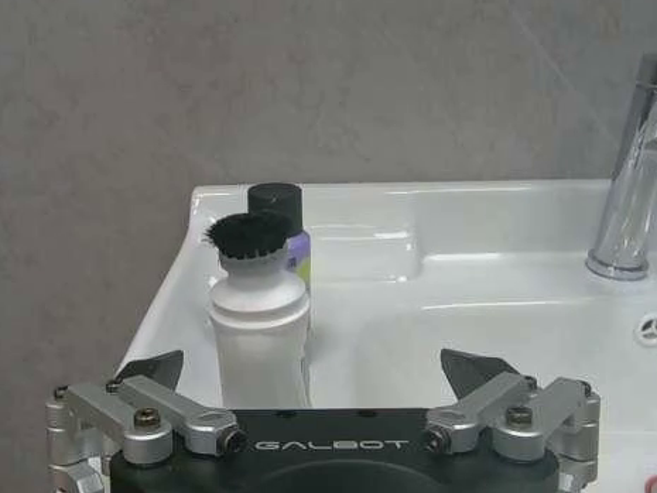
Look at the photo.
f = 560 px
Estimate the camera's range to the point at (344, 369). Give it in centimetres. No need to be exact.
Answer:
About 38 centimetres
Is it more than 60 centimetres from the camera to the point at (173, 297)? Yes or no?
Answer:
No
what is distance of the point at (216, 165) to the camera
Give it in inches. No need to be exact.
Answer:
About 21 inches
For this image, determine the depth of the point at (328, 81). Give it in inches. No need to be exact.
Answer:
About 20 inches
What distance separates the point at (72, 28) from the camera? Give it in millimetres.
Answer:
About 482 millimetres
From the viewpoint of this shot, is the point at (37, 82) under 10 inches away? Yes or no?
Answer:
No
